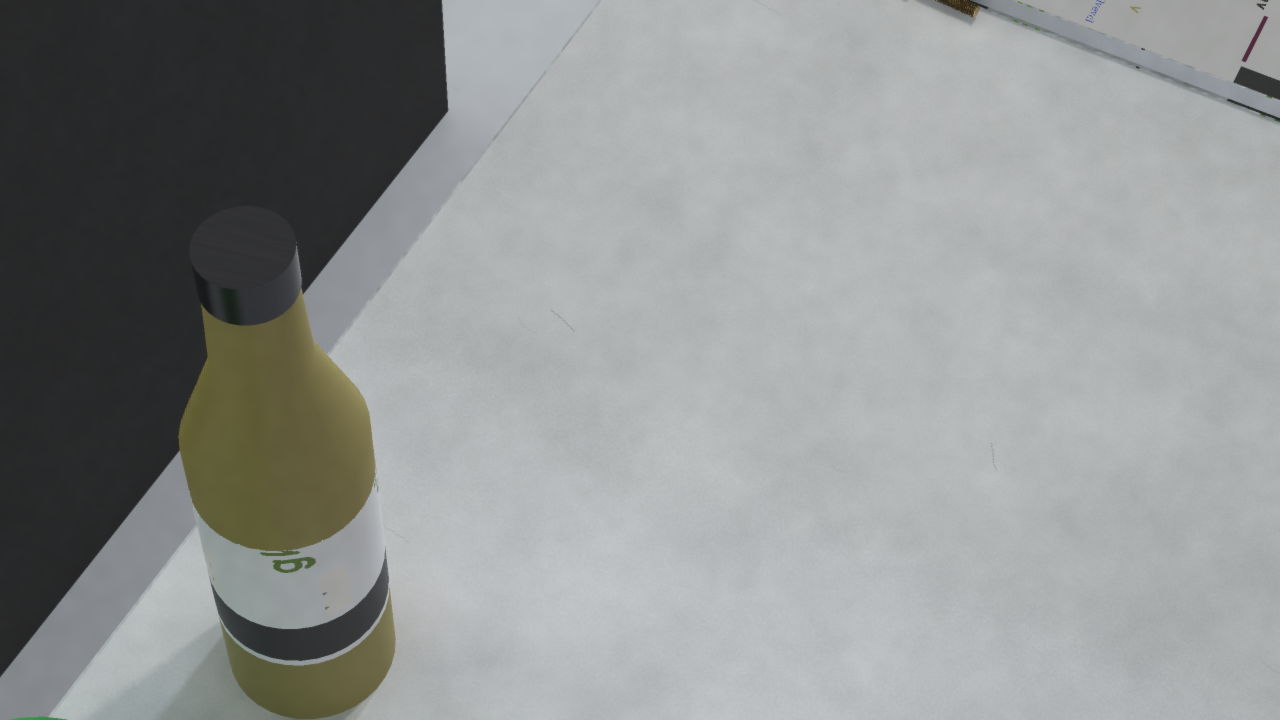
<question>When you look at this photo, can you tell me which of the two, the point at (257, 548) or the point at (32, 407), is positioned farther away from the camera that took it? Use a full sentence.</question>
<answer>Measured from the camera, the farther of the point at (257, 548) and the point at (32, 407) is the point at (32, 407).</answer>
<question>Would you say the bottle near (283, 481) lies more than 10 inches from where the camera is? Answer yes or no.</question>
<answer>Yes.</answer>
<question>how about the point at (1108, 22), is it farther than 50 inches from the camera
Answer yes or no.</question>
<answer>No.</answer>
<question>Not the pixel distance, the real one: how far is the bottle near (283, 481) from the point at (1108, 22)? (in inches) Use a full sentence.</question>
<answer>From the bottle near (283, 481) to the point at (1108, 22) it is 18.7 inches.</answer>
